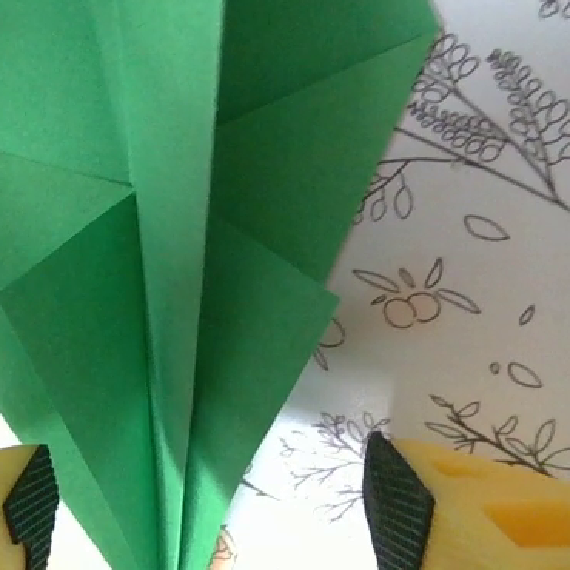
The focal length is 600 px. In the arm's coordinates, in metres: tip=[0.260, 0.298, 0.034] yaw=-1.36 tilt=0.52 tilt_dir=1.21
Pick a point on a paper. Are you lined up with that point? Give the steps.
Paper: at (113, 182)
Where the gripper would land: (245, 430)
Error right in the image: about -0.026 m
Error up in the image: about 0.044 m
Image right, in the arm's axes = (cos(yaw), sin(yaw)) = (cos(-1.36), sin(-1.36)) = (0.209, -0.978)
Image up, in the arm's axes = (-sin(yaw), cos(yaw)) = (0.978, 0.209)
Move = error right * image right + error up * image up = -0.026 * (0.209, -0.978) + 0.044 * (0.978, 0.209) = (0.038, 0.035) m
Goal = tip + move = (0.260, 0.298) + (0.038, 0.035) = (0.298, 0.333) m
Length of the move = sqrt(0.038^2 + 0.035^2) = 0.052 m
Lined up (within 0.02 m)? 0.052 >= 0.02, so no
